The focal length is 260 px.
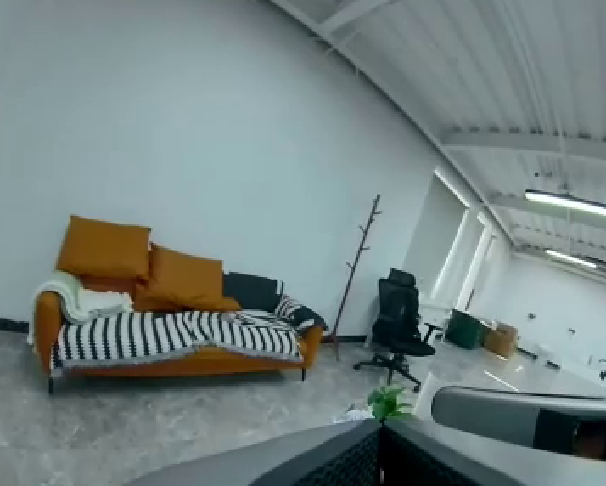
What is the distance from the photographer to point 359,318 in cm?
286.2

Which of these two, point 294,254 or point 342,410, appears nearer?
point 342,410

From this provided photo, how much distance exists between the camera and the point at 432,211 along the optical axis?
330.1cm

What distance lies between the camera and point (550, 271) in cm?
367.3

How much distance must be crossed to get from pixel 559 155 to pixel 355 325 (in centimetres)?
284.3

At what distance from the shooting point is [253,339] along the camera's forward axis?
5.325 feet

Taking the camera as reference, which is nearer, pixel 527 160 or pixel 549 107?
pixel 549 107

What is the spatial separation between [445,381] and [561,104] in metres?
3.018

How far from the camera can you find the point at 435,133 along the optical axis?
106.99 inches

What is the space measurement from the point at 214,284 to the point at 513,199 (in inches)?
170.84

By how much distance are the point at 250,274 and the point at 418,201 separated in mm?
2189

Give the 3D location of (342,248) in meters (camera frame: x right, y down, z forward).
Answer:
(0.383, 0.055, 2.564)

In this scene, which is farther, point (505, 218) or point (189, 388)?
point (505, 218)

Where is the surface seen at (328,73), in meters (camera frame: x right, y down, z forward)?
(0.147, -1.480, 2.129)

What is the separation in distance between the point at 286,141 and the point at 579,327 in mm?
5887

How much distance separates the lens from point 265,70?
189.8 cm

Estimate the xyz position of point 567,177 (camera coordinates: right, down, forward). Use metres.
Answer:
(2.708, -0.873, 1.821)

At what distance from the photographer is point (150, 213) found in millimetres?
1745

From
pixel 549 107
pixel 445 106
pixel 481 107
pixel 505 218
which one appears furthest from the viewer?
pixel 505 218

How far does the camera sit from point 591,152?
1340 millimetres

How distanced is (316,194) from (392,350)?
1546mm

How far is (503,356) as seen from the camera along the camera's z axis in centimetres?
365.9

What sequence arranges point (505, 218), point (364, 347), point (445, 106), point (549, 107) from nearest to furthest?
point (549, 107) → point (445, 106) → point (364, 347) → point (505, 218)
